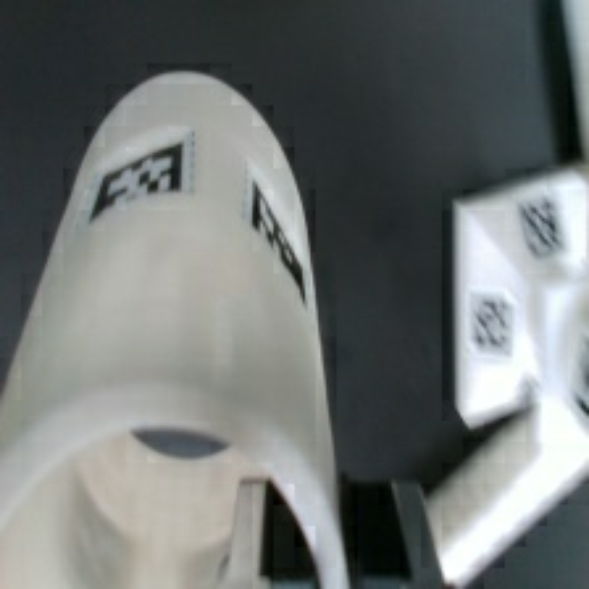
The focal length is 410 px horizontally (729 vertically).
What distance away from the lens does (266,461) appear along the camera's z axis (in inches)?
2.81

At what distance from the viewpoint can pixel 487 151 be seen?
25.7cm

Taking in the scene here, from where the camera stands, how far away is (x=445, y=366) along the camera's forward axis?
0.915ft

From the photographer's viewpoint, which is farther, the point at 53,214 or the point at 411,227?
the point at 411,227

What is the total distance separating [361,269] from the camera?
0.259 meters

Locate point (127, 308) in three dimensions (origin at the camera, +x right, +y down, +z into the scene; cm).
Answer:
(-2.9, 0.2, 7.2)

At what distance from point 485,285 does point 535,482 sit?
0.082m

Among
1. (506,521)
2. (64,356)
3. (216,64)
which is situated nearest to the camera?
(64,356)

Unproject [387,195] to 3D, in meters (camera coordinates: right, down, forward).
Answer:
(0.054, -0.032, 0.253)

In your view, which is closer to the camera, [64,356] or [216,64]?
[64,356]

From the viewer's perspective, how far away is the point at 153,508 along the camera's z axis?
134 millimetres

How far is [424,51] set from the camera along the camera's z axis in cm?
24.0

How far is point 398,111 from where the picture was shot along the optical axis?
0.244 meters

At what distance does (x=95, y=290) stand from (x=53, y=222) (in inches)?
7.24

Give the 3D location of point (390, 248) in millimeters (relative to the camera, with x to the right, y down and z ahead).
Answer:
(57, -15, 259)

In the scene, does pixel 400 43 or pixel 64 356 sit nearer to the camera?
pixel 64 356

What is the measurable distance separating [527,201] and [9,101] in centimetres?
29.3

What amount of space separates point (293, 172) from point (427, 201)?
8.4cm

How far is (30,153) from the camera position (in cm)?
22.2

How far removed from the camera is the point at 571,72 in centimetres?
25.5

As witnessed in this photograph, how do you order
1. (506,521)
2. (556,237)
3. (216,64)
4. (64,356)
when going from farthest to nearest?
(506,521) → (556,237) → (216,64) → (64,356)

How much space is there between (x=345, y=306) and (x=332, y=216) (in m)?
0.034

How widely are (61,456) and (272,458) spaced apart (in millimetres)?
33
